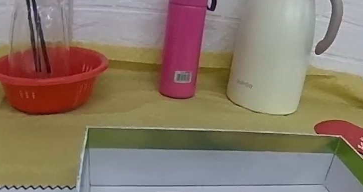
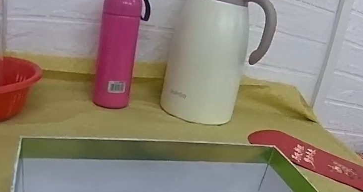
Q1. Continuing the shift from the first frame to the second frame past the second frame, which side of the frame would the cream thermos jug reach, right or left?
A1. left

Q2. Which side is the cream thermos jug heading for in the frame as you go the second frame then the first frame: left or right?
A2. right

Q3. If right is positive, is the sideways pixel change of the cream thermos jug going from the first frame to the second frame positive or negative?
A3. negative

